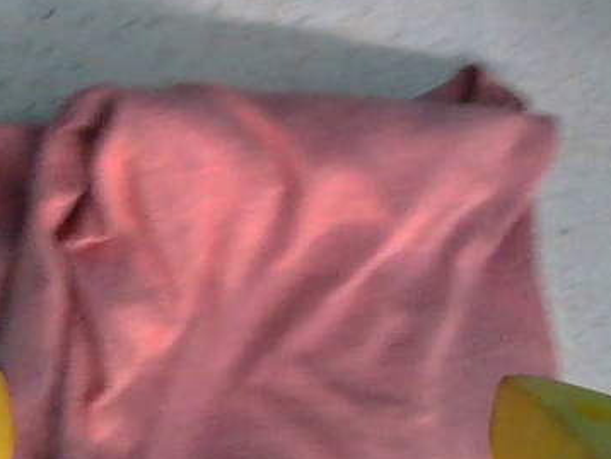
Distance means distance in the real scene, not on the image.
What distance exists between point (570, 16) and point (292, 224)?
254mm

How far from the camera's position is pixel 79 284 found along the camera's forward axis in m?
0.174

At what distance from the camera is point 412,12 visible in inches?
11.95

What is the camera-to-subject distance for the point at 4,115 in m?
0.196

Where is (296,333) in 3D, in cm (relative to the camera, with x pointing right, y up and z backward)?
(-0.4, -3.5, -23.3)

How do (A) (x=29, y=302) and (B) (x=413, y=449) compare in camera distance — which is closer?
(A) (x=29, y=302)

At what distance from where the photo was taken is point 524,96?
1.172 feet

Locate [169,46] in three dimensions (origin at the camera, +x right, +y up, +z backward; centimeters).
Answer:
(-4.9, 6.5, -23.0)

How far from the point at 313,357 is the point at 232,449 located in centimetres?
4.0

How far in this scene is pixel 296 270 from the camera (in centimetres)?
22.7

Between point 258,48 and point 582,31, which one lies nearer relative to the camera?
point 258,48

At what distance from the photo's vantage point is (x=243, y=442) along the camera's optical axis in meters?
0.226

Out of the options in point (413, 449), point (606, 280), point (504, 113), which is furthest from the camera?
point (606, 280)

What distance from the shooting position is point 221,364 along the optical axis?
22.5cm

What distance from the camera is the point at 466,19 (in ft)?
1.073

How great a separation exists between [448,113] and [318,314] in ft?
0.330

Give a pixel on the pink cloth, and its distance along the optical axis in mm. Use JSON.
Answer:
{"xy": [275, 321], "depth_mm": 230}

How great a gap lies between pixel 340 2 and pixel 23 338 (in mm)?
186
